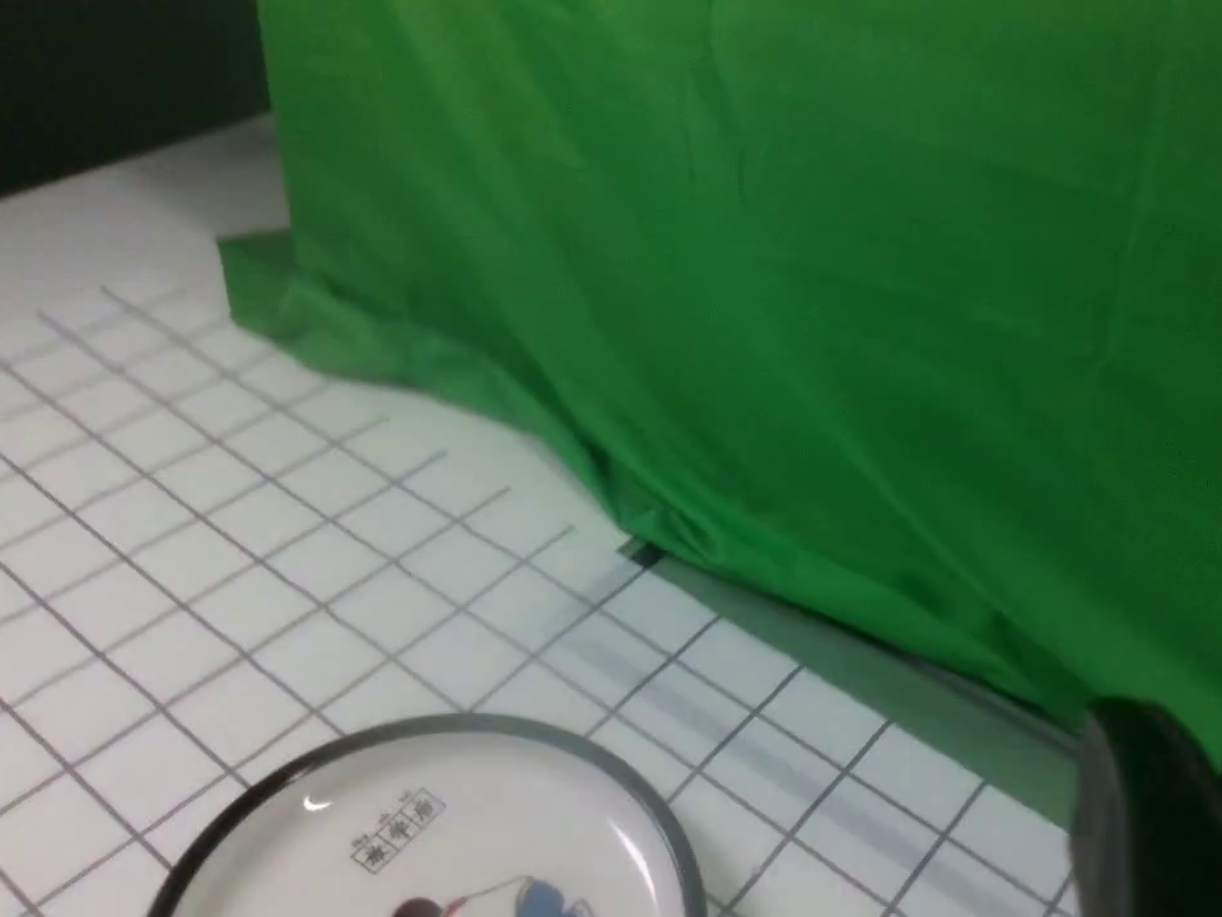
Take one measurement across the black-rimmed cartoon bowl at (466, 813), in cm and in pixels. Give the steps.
True span: about 16.2 cm
Edges: (220, 815), (672, 815)
Span in the image = 672 - 220 = 452 px
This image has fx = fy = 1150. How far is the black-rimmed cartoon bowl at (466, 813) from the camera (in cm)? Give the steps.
Distance = focal length * true span / span in the image = 1150 * 16.2 / 452 = 41.2 cm
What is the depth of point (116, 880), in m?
0.42
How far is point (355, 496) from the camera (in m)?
0.58
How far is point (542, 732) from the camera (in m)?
0.46
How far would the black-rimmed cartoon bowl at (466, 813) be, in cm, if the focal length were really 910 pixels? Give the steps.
Distance = focal length * true span / span in the image = 910 * 16.2 / 452 = 32.6 cm
